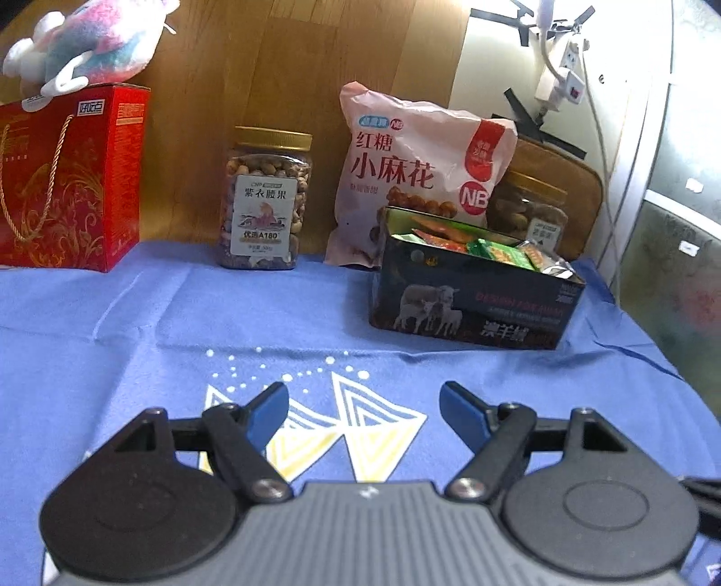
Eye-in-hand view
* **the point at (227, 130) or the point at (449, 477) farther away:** The point at (227, 130).
